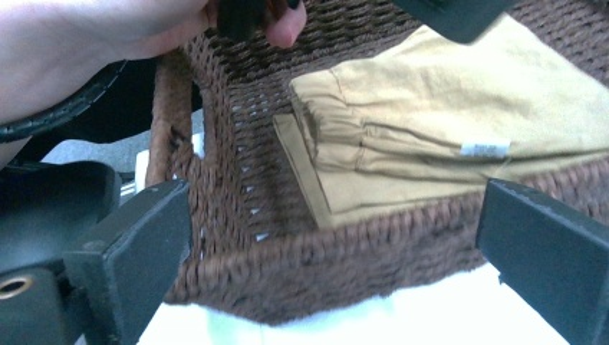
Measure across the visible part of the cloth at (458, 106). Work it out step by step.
Real size ≈ 22.5 cm
Opposite edges: (288, 150), (583, 74)
Size in pixels = √((583 - 288)² + (150 - 74)²) = 305 px
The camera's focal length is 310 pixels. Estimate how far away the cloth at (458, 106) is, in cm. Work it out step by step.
Depth = focal length × real size / size in pixels = 310 × 22.5 / 305 = 22.9 cm
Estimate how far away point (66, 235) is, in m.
0.214
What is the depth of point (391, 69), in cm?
26.0
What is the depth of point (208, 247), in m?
0.161
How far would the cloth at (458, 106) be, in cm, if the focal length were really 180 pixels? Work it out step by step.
Depth = focal length × real size / size in pixels = 180 × 22.5 / 305 = 13.3 cm
